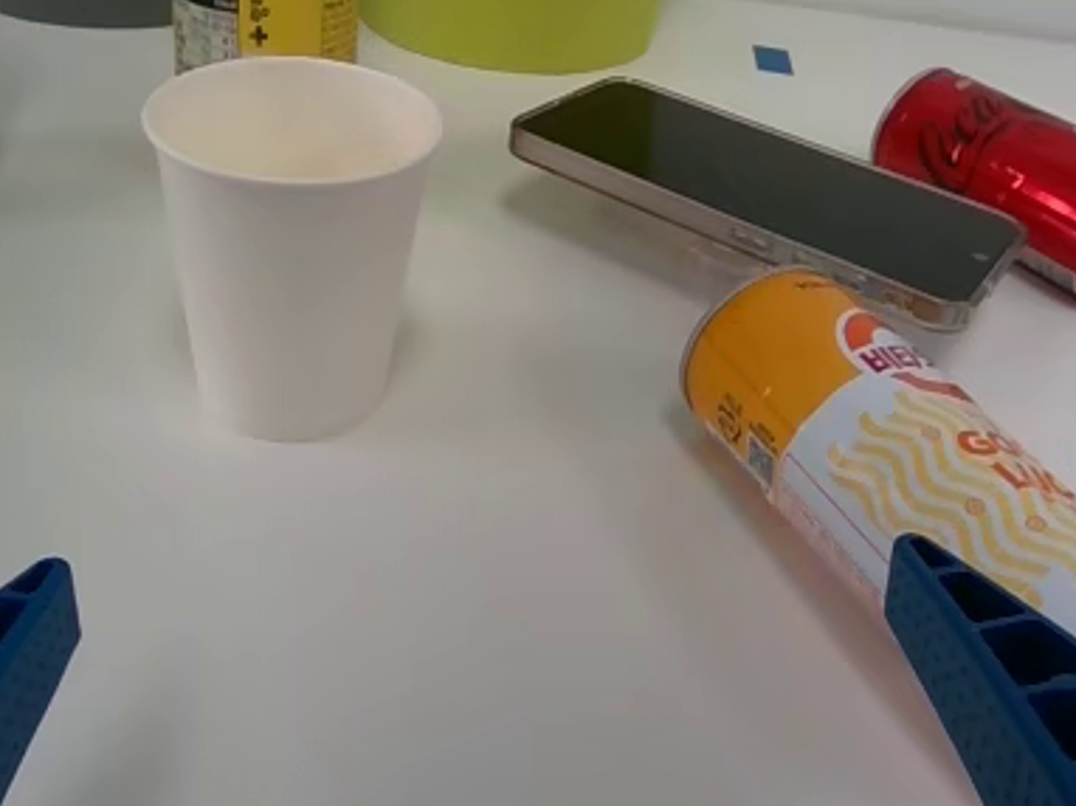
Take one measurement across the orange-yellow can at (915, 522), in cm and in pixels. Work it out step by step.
Physical size ≈ 4.5 cm
Edges: (859, 585), (999, 430)
Size in the image = √((999 − 859)² + (585 − 430)²) = 209 px
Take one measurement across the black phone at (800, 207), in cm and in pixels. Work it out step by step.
Physical size ≈ 16.0 cm
Edges: (539, 110), (996, 281)
Size in the image = √((996 − 539)² + (281 − 110)²) = 488 px
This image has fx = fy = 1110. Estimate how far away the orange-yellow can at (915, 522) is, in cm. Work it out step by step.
Distance from the camera = focal length × physical size / size in the image = 1110 × 4.5 / 209 = 23.9 cm
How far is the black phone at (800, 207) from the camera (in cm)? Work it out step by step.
Distance from the camera = focal length × physical size / size in the image = 1110 × 16.0 / 488 = 36.4 cm
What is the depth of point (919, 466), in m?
0.230
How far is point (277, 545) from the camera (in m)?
0.259
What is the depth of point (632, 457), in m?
0.300
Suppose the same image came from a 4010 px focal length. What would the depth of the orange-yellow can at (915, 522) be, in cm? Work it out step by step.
Distance from the camera = focal length × physical size / size in the image = 4010 × 4.5 / 209 = 86.3 cm
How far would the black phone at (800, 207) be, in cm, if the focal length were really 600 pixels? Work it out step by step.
Distance from the camera = focal length × physical size / size in the image = 600 × 16.0 / 488 = 19.7 cm
